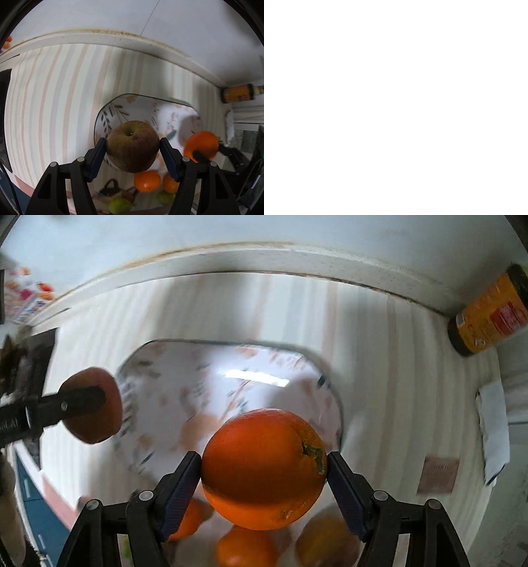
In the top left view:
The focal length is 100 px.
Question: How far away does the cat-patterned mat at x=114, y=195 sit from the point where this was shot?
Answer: About 20.2 cm.

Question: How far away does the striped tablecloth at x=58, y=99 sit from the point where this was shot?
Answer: About 18.1 cm.

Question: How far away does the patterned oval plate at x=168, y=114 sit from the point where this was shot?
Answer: About 22.8 cm.

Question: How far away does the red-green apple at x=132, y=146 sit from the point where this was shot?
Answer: About 9.0 cm.

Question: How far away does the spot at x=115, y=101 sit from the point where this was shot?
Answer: About 18.6 cm.

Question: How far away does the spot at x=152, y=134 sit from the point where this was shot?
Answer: About 10.3 cm.

